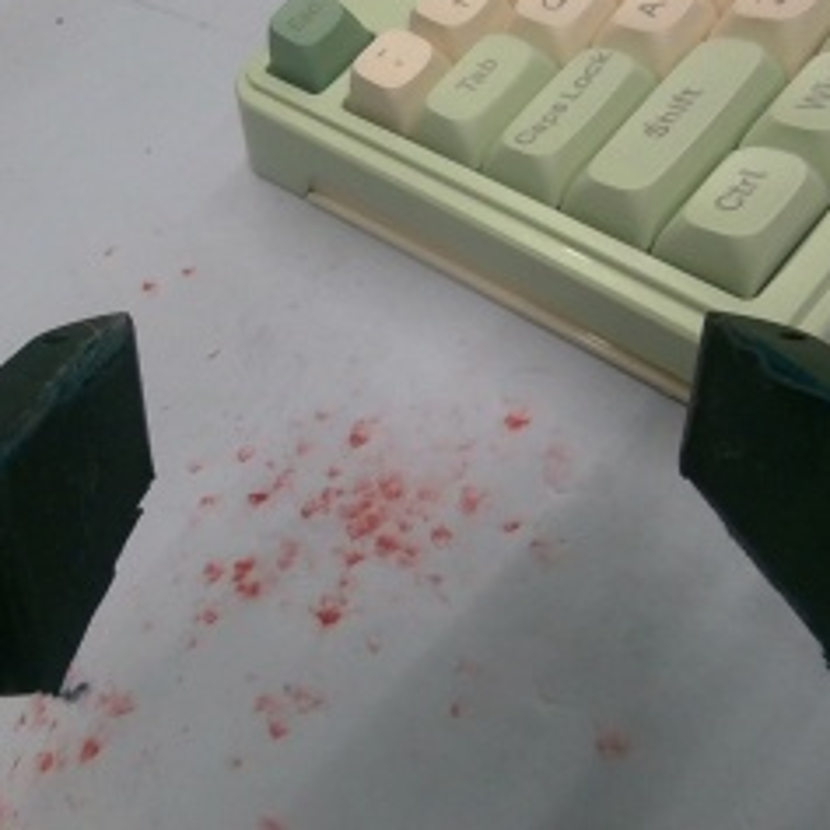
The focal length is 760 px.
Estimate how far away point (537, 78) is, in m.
0.146
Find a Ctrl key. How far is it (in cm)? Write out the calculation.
Position in the image: (740, 225)
Edge pixels: (698, 275), (795, 160)
Size in the image = √((795 − 698)² + (275 − 160)²) = 150 px
True size ≈ 2.3 cm
Depth = focal length × true size ÷ size in the image = 760 × 2.3 ÷ 150 = 11.7 cm
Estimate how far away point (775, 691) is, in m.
0.110
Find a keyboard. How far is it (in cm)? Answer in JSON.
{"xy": [653, 155], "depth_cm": 12.6}
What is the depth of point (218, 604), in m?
0.149
